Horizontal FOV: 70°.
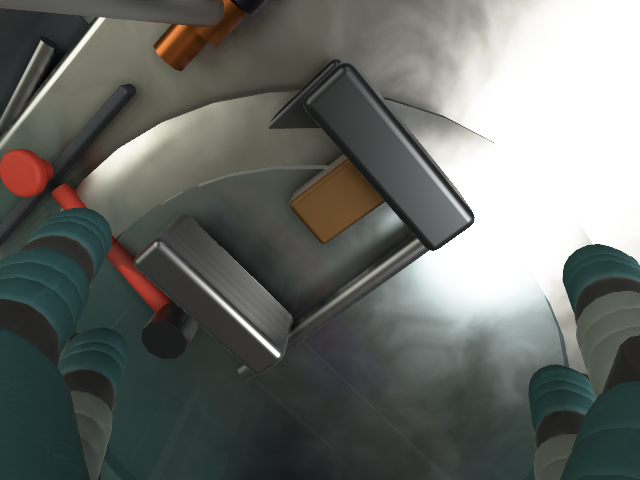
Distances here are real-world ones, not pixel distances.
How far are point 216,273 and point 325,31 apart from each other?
186mm

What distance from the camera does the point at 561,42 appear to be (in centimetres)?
31.6

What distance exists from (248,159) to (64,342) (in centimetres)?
26.4

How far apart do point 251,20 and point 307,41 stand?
4.2cm

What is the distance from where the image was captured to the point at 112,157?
0.353m

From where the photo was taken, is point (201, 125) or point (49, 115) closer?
point (201, 125)

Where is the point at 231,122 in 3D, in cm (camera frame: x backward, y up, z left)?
(-33.1, 8.5, 6.4)

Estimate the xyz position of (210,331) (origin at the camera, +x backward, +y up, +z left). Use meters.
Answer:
(-0.314, -0.062, 0.075)

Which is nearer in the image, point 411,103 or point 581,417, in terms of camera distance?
point 581,417

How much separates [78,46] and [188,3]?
0.548 feet

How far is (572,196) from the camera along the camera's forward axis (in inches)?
14.05

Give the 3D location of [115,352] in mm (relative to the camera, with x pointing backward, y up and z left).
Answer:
(-127, -31, 57)

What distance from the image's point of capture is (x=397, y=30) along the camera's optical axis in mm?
321

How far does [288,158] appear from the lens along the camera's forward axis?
33.3 centimetres

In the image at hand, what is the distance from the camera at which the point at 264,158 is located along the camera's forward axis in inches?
13.17

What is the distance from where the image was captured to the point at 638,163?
343 mm

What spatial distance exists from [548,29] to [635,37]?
0.058 meters

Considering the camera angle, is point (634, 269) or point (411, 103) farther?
point (411, 103)

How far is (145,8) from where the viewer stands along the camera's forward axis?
0.186 meters

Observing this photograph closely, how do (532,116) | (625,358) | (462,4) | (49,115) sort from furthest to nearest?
(49,115) > (532,116) > (462,4) > (625,358)

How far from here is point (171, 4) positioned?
0.676 feet

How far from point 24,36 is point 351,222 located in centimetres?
29.6

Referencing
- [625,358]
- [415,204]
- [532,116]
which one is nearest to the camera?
[625,358]
